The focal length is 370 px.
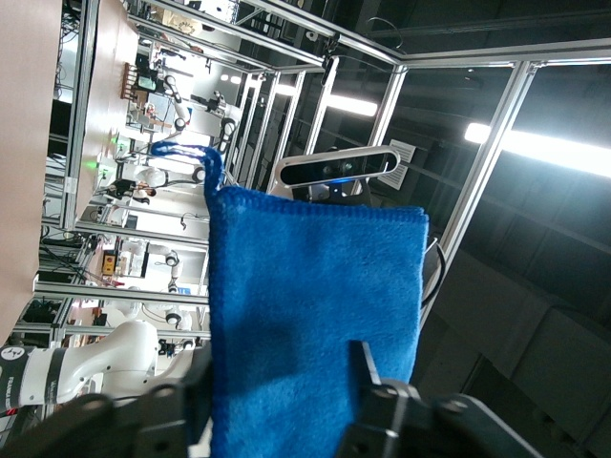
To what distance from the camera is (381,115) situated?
4.948 ft

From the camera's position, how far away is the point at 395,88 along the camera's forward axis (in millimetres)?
1434

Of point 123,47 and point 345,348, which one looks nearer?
point 345,348

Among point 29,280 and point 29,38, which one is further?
point 29,280

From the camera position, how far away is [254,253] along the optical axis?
5.39 inches

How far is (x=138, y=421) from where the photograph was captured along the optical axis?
10.5cm

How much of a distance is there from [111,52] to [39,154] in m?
1.230

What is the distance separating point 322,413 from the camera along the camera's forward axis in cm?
15.2

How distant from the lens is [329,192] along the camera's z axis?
289 mm

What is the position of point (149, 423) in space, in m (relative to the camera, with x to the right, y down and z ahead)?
(-0.041, 0.049, 0.095)

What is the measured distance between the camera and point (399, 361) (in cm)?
16.3

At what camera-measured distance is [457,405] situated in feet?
0.344

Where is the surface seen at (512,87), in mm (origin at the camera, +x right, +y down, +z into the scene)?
(620, -444, 1117)

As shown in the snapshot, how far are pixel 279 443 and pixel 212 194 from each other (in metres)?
0.101

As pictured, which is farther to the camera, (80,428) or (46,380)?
(46,380)

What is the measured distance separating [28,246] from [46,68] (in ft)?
1.741

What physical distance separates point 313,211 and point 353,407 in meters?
0.078

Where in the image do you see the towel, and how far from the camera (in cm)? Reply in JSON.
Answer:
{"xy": [315, 305], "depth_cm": 15.0}
